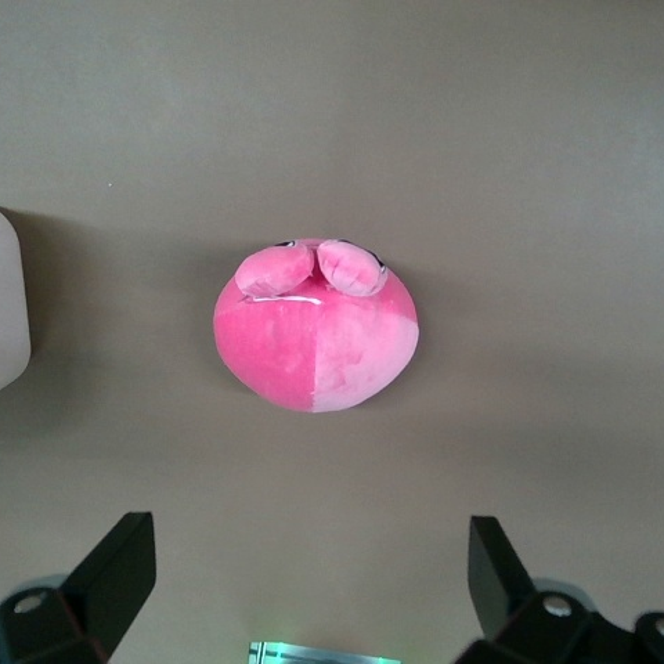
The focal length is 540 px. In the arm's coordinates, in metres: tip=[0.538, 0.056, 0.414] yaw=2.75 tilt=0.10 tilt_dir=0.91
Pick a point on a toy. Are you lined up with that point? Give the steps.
Toy: pixel (314, 318)
Spot straight below the gripper: (345, 335)
Error right in the image ≈ -0.024 m
Error up in the image ≈ 0.015 m
Image right, in the arm's axes = (cos(yaw), sin(yaw)) = (cos(2.75), sin(2.75)) = (-0.924, 0.382)
Image up, in the arm's axes = (-sin(yaw), cos(yaw)) = (-0.382, -0.924)
Move = error right · image right + error up · image up = -0.024 · (-0.924, 0.382) + 0.015 · (-0.382, -0.924) = (0.016, -0.023) m
Goal = tip + move = (0.538, 0.056) + (0.016, -0.023) = (0.554, 0.033) m
Length of the move = √(0.016² + (-0.023)²) = 0.028 m
Lined up (within 0.02 m)? 0.028 ≥ 0.02, so no
